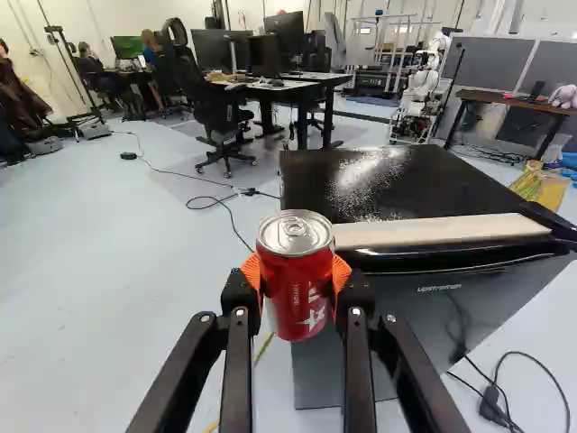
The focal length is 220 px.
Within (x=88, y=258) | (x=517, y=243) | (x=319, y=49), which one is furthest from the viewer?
(x=319, y=49)

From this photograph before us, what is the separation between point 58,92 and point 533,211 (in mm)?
6589

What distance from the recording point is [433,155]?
0.573 m

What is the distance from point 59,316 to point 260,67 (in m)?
2.254

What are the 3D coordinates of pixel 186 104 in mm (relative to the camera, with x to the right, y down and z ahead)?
(-2295, -2504, 4418)

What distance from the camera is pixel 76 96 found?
162.74 inches

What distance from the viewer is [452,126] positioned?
264.1cm

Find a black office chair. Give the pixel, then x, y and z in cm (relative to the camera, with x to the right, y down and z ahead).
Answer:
(218, 112), at (-67.3, -96.7, 183.5)

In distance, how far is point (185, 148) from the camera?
283.6 cm

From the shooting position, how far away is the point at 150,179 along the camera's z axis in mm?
2149

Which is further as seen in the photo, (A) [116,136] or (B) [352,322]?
(A) [116,136]

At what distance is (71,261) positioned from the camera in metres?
1.323

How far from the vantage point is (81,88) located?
4.137 metres

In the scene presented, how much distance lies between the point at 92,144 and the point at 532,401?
4804 mm

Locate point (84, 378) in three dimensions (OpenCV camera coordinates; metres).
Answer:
(-0.856, 0.615, 0.830)

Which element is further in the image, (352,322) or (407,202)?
(407,202)

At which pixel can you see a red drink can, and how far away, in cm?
[297, 289], 16.1 cm

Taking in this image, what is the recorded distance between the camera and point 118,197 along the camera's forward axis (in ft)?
6.276

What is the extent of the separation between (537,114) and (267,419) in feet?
12.390
